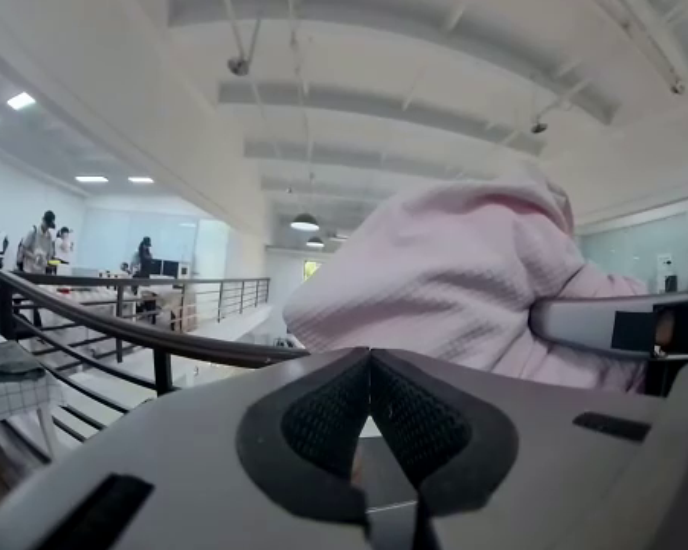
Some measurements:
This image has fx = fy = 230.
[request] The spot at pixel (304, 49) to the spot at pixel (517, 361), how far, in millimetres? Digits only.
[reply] 3142
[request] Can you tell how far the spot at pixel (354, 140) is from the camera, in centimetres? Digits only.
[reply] 374.1
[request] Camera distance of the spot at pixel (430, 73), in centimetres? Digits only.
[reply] 200.9
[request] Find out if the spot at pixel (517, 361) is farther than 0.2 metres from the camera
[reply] no
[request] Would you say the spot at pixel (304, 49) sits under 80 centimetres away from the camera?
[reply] no
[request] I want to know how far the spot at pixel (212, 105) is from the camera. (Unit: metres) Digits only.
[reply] 2.541
